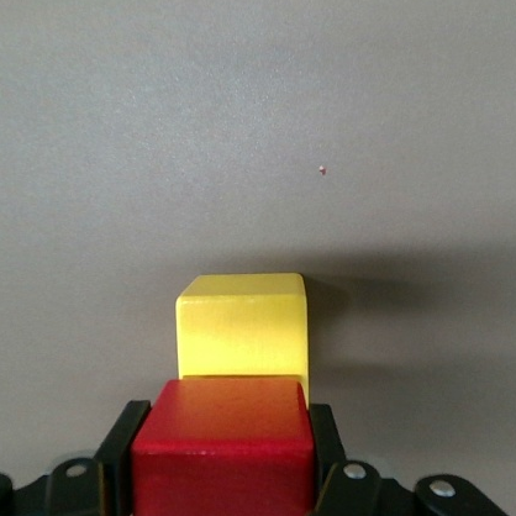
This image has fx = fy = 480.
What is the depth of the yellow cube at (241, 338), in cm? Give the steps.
True size: about 4.8 cm
Endpoints: (177, 340), (308, 337)
Apparent size = sqrt((308 - 177)^2 + (340 - 337)^2) = 131 px
Distance = focal length * true size / apparent size = 480 * 4.8 / 131 = 17.6 cm
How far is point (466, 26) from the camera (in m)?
0.21
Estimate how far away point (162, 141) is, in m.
0.22
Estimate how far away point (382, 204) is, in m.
0.22
